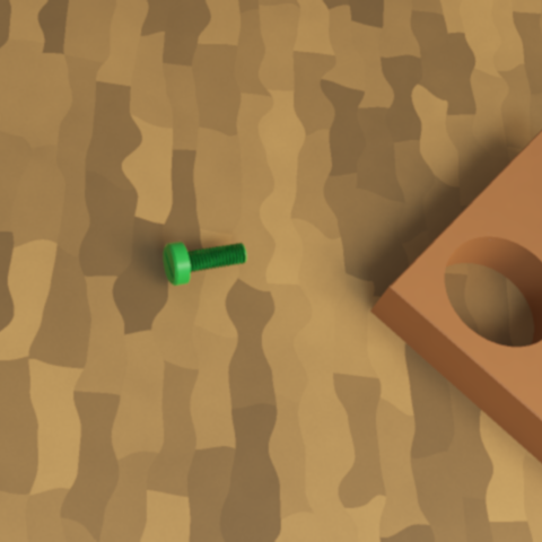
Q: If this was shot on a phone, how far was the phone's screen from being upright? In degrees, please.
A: About 58 deg.
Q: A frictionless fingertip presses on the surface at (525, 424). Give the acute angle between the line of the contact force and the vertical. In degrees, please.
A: About 90 deg.
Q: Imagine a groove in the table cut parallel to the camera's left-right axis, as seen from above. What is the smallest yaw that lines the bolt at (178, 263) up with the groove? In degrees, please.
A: About 18 deg.
